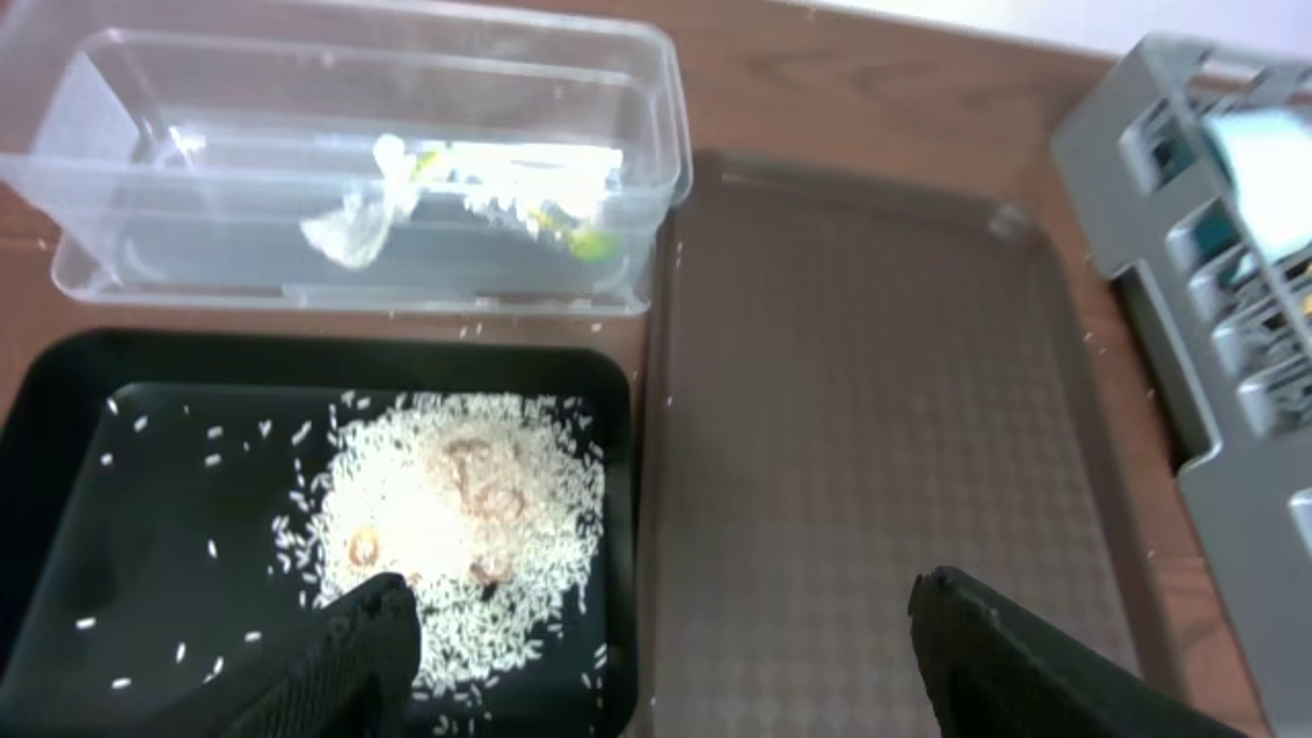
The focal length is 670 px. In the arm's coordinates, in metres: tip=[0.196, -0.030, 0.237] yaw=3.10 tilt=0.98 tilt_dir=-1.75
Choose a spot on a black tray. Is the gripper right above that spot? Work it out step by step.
Black tray: pixel (115, 564)
Where the gripper would land: (549, 699)
Error right in the picture ≈ -0.197 m
Error up in the picture ≈ 0.050 m
Picture right, in the arm's axes = (cos(yaw), sin(yaw)) = (cos(3.10), sin(3.10)) = (-0.999, 0.042)
Picture up, in the arm's axes = (-sin(yaw), cos(yaw)) = (-0.042, -0.999)
Move = error right × picture right + error up × picture up = -0.197 × (-0.999, 0.042) + 0.050 × (-0.042, -0.999) = (0.195, -0.058) m
Goal = tip + move = (0.196, -0.030) + (0.195, -0.058) = (0.391, -0.088) m
Length of the move = √(0.195² + (-0.058)²) = 0.203 m
Lined up (within 0.02 m)? 0.203 ≥ 0.02, so no
